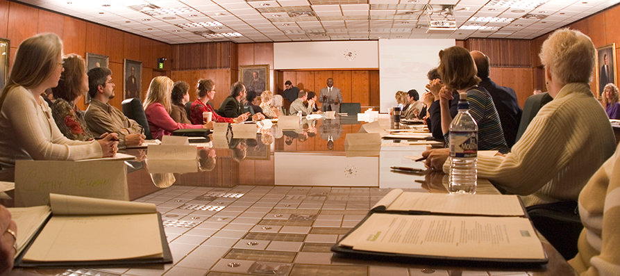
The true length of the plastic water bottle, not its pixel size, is 22.3 centimetres.
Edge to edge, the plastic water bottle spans 6.1 centimetres.
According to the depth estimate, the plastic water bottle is 132.8 centimetres from the camera.
